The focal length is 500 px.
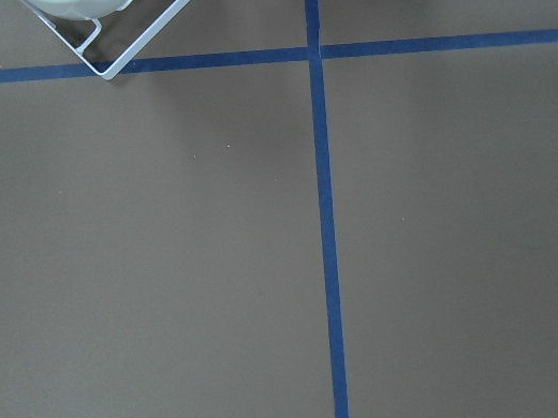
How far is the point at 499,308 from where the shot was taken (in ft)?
1.21

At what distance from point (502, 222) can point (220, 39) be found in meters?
0.24

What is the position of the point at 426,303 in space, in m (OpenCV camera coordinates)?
(0.107, 0.069, 0.367)

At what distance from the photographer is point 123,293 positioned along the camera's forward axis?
36.2 centimetres

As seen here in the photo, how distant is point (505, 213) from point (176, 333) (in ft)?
0.83

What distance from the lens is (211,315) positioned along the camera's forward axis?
364 millimetres

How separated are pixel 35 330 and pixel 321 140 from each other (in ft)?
0.82

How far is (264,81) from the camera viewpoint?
14.15 inches

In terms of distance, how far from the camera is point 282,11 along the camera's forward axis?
0.36 metres

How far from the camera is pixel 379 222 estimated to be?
364 mm

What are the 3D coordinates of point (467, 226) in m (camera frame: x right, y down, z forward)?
(0.136, 0.013, 0.365)

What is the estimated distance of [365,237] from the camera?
0.36 m

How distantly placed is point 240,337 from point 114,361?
94 millimetres

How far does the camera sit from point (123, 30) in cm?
35.5

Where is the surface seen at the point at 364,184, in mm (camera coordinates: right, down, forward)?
(62, -18, 363)

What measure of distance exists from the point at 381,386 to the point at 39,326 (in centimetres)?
25.3

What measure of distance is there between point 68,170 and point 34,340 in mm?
126

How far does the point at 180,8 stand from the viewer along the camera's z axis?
0.35 metres
